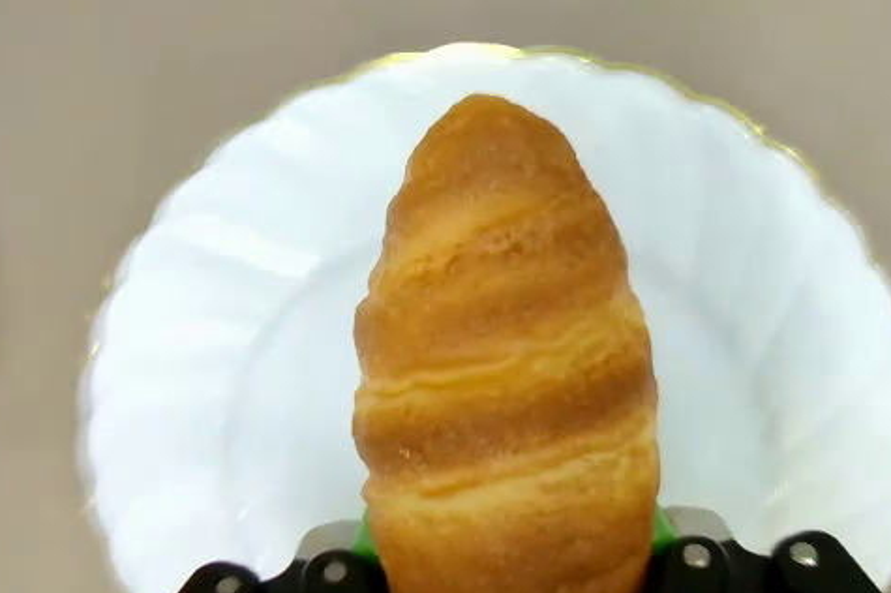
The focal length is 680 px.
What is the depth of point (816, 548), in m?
0.10
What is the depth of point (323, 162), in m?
0.14
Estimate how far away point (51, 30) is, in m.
0.15
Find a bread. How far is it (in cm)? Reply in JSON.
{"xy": [507, 398], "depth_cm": 10.2}
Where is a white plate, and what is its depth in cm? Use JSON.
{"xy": [224, 374], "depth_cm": 14.6}
